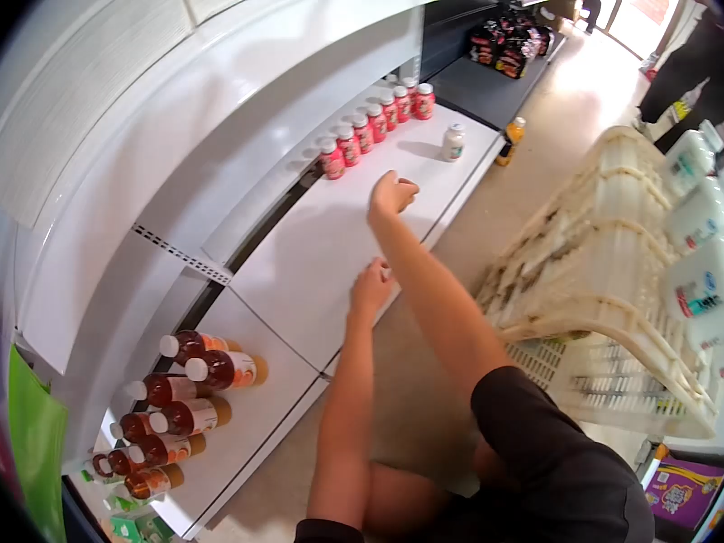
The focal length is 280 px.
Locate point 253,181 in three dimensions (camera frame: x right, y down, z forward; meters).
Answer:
(-0.223, -0.183, 0.519)

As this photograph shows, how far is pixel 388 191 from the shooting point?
17.65 inches

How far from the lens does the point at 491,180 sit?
855mm

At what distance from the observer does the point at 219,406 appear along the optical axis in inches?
22.00

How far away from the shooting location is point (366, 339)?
46.7 cm

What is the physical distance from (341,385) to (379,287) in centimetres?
22.0

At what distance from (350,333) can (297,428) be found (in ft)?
1.067

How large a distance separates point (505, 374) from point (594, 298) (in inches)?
4.57

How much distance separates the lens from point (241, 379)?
1.585 ft

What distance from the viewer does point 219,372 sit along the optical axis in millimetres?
442

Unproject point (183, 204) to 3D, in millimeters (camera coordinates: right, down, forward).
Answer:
(-322, -119, 415)

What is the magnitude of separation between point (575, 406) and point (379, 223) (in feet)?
2.212

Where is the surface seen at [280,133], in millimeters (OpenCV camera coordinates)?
(-168, -278, 499)

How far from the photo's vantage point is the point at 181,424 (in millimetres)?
412

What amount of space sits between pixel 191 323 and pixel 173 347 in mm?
279

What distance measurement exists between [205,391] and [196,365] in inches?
9.29

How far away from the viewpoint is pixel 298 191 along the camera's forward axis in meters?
0.872

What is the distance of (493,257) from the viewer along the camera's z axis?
0.750 m
